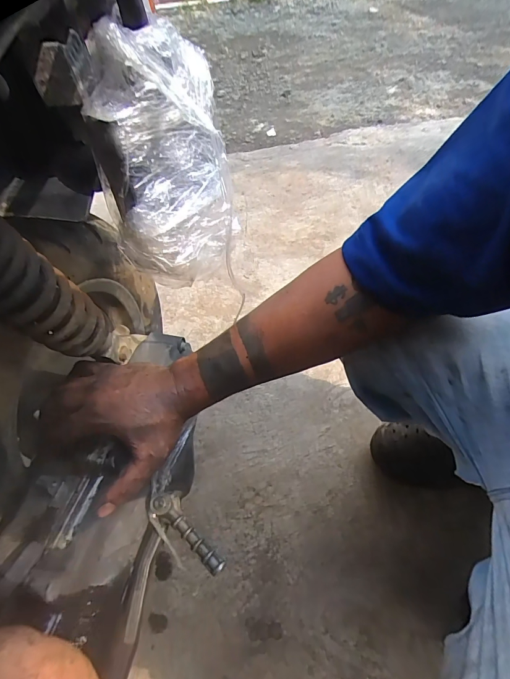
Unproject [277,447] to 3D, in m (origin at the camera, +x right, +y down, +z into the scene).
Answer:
(0.042, 0.199, 0.653)

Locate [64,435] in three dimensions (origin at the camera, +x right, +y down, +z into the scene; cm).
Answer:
(-15.8, 8.0, 29.6)

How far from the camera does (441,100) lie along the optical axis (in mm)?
1729

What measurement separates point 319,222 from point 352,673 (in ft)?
3.144

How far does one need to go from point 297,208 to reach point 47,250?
84.8 cm

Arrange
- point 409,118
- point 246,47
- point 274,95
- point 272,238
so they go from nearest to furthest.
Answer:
point 272,238, point 409,118, point 274,95, point 246,47

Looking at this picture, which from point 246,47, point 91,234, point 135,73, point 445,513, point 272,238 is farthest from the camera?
point 246,47

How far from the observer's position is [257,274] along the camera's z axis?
90.1 cm

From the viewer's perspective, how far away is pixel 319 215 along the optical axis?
1040 mm

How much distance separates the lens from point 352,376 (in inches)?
15.50

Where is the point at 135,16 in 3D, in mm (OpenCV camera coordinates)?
(-63, -172, 190)

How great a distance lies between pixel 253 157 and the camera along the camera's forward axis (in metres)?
1.309

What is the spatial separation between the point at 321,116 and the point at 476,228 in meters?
1.694

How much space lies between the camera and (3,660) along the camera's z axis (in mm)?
138

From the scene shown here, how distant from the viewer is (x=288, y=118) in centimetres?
161.8

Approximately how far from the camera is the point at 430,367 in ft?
1.109

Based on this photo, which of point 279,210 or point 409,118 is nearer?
point 279,210

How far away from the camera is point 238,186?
1146 mm

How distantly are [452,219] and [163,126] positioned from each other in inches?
7.32

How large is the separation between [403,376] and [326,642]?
0.413 m

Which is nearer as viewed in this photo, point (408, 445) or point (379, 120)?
point (408, 445)

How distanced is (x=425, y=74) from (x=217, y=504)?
93.37 inches

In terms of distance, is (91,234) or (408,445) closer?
(91,234)
